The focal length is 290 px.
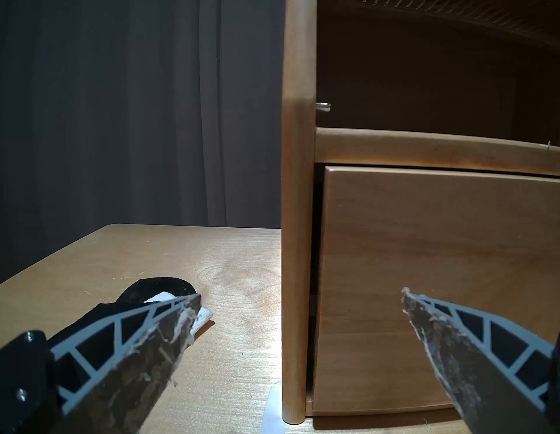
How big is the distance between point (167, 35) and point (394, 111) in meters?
0.892

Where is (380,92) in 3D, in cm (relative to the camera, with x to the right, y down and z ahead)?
(15.6, -19.7, 42.5)

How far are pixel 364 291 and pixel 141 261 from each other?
340 mm

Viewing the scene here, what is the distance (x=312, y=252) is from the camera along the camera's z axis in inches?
5.55

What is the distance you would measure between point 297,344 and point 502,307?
114 mm

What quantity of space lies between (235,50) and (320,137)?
98.7cm

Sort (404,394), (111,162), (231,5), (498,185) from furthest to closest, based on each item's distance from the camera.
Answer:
(111,162) > (231,5) > (404,394) > (498,185)

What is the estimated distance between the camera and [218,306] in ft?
0.945

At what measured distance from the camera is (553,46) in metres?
0.281

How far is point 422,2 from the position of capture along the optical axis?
0.275 metres

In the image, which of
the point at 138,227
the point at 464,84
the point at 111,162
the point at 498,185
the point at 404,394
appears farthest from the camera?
the point at 111,162

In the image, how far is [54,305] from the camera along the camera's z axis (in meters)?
0.277

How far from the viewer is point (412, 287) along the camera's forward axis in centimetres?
13.4

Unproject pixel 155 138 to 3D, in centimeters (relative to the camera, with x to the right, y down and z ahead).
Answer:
(-45.2, -28.2, 102.5)

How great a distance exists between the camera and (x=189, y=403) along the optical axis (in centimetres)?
17.8

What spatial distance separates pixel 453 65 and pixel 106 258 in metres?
0.602

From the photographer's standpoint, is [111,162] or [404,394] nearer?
[404,394]

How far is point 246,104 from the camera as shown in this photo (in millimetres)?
985

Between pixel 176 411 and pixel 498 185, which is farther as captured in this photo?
pixel 176 411

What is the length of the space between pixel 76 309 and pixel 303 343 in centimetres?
25.6

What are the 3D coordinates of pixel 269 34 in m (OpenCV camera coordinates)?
(-0.042, -0.620, 0.928)

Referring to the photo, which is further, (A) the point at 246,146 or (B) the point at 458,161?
(A) the point at 246,146

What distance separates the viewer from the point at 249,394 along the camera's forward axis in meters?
0.185
